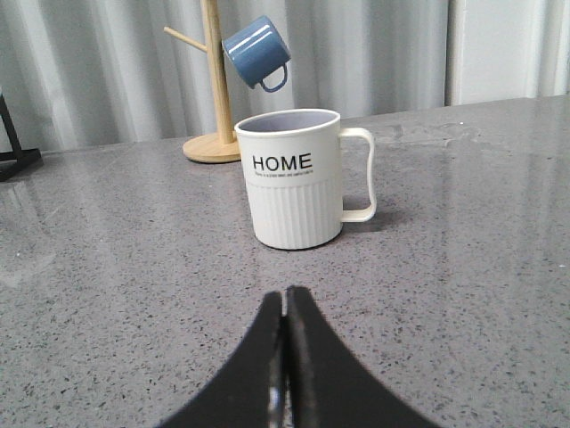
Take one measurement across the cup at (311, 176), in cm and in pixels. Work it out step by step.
Real size ~ 10.8 cm
Opposite edges: (299, 109), (324, 241)
Apparent size = sqrt((324 - 299)**2 + (241 - 109)**2) = 134 px
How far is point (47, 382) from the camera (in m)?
0.225
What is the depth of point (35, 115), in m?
0.719
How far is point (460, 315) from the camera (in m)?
0.237
